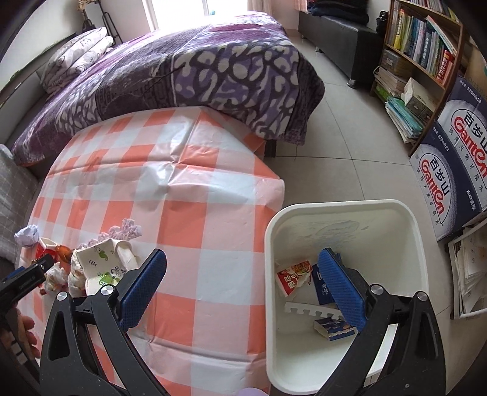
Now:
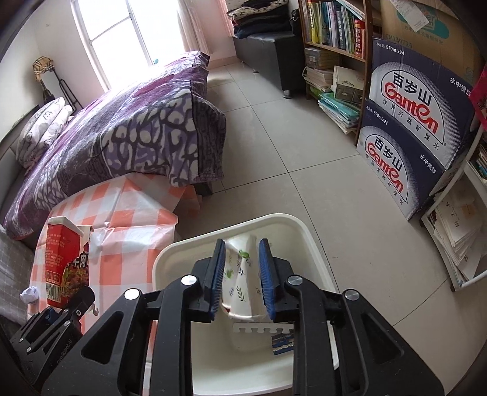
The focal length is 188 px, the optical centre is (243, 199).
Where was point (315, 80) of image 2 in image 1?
[386, 81]
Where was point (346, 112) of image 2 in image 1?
[412, 123]
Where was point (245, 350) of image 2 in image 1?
[286, 331]
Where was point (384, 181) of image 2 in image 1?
[427, 198]
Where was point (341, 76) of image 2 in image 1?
[416, 90]
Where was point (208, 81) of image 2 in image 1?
hidden
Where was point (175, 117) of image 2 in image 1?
[281, 64]
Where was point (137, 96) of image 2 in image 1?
[217, 31]
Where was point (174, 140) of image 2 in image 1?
[277, 86]
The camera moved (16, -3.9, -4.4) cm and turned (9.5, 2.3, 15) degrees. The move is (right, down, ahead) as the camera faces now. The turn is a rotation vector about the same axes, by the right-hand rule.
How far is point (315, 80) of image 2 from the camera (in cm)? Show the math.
Same point in image 1: (386, 81)
Lens distortion: too large to triangulate
Depth by eye: about 75.6 cm
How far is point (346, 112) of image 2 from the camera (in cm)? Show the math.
Same point in image 1: (412, 123)
Lens distortion: too large to triangulate
Depth by eye: about 59.1 cm
